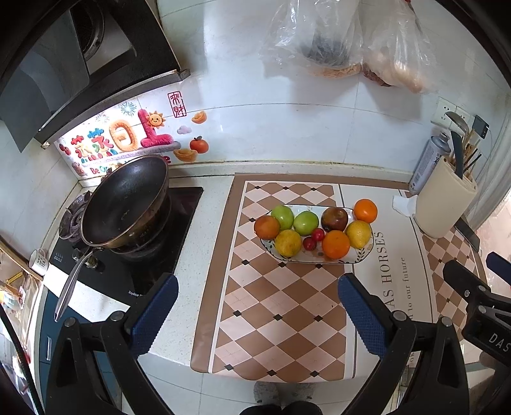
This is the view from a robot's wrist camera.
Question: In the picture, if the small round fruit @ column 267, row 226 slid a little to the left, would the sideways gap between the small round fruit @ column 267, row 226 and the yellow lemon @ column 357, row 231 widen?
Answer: yes

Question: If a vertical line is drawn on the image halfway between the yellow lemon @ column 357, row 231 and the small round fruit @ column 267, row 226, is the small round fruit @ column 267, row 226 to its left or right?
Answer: left

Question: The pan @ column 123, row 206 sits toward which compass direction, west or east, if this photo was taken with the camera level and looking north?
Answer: west

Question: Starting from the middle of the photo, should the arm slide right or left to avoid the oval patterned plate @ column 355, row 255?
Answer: left

